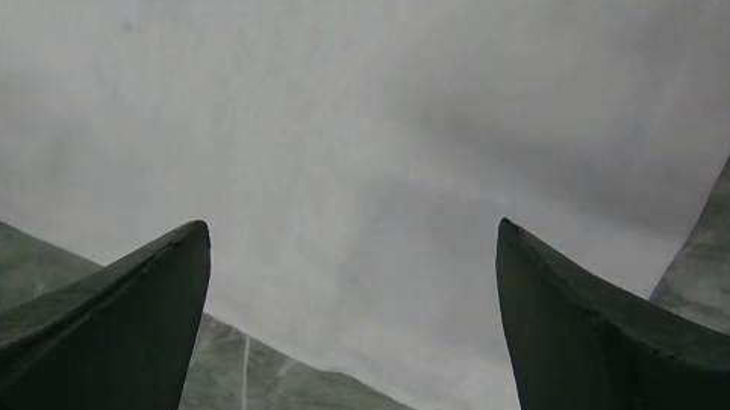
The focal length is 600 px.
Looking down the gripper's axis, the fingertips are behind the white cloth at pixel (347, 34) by 3.3 inches.
